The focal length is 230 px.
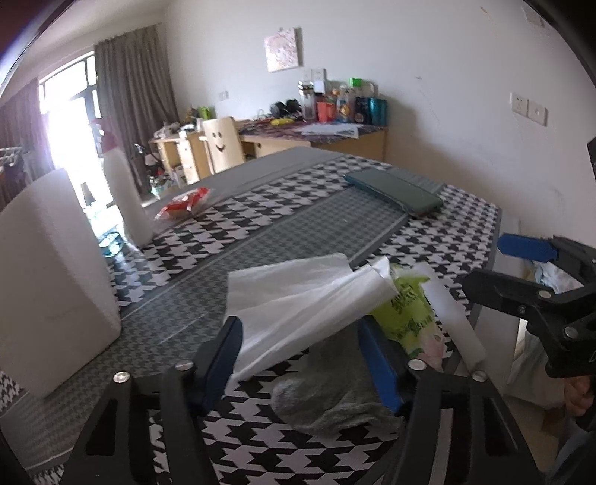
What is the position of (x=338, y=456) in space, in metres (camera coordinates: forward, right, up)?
(0.092, 0.022, -0.110)

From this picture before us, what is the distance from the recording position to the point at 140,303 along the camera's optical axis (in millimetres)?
189

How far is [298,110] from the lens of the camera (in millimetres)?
1108

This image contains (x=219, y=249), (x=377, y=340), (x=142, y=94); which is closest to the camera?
(x=377, y=340)

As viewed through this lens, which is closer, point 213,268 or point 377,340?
point 377,340

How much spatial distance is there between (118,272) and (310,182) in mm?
324

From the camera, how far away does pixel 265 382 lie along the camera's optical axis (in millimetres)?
132

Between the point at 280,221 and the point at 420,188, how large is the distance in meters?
0.223

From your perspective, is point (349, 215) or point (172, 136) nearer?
point (349, 215)

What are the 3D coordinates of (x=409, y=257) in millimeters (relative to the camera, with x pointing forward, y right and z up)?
(213, 111, 3)

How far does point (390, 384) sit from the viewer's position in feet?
0.223

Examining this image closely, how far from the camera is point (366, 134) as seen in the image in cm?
77.0

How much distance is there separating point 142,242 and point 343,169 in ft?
1.201

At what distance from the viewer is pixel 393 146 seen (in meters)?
0.972

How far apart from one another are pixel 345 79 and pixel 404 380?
1.321m

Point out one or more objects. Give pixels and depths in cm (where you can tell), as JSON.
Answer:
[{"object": "houndstooth table", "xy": [306, 224], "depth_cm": 26.9}, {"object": "white foam roll", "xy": [451, 317], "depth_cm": 14.5}, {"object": "dark flat case", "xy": [395, 190], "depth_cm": 30.2}, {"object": "green packet", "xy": [402, 310], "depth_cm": 10.3}, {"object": "white box", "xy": [48, 284]}, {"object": "grey cloth", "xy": [335, 392], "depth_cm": 11.1}]

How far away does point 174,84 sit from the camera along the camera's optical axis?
2194 millimetres

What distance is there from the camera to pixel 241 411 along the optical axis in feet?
0.385
